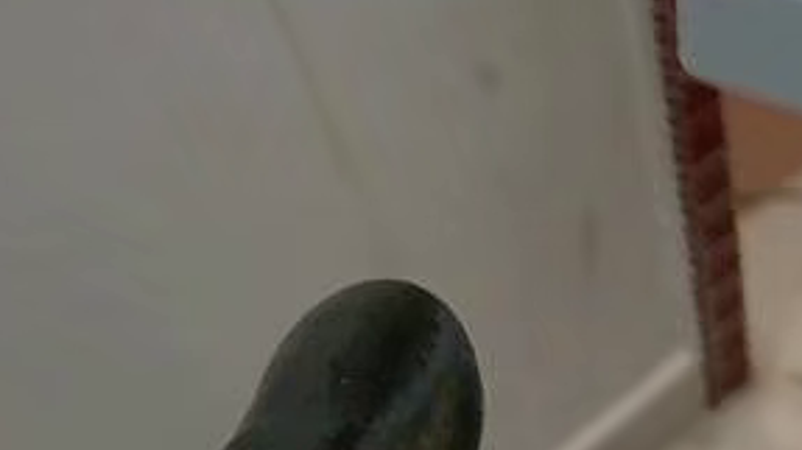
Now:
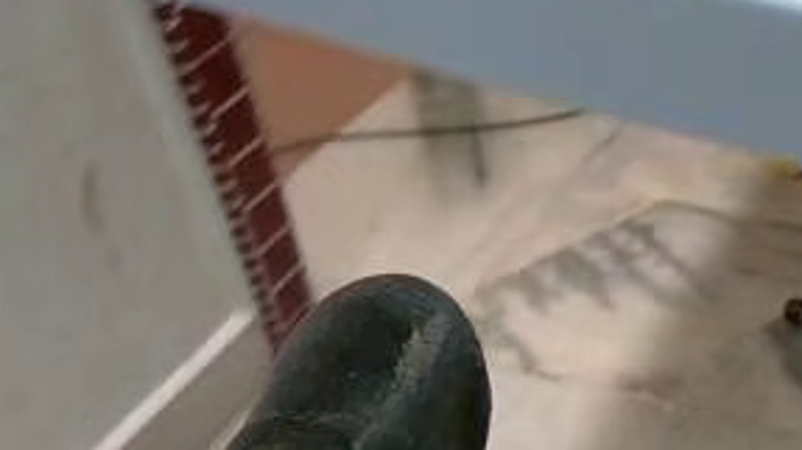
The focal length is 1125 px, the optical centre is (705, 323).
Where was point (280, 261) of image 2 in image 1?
[726, 307]
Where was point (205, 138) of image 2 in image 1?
[683, 192]
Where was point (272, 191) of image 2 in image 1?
[727, 242]
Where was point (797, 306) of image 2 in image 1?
out of view
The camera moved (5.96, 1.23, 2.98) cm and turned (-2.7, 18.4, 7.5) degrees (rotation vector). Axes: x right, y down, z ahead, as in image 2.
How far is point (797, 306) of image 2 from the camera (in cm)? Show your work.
In image 1: out of view, so can't triangulate
Estimated depth ≈ 116.3 cm
